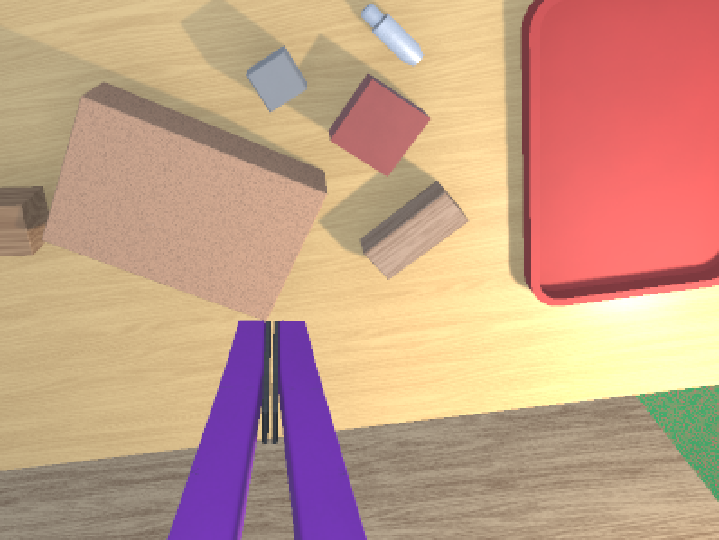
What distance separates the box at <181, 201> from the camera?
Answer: Around 15.7 in.
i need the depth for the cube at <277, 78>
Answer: Around 15.2 in.
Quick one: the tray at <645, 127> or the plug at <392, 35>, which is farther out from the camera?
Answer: The tray.
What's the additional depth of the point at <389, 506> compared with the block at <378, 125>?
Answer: Around 11.8 in.
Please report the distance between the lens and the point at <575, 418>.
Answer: Around 31.8 in.
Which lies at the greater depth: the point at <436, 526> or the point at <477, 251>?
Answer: The point at <436, 526>.
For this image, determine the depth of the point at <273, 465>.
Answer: Around 30.7 in.
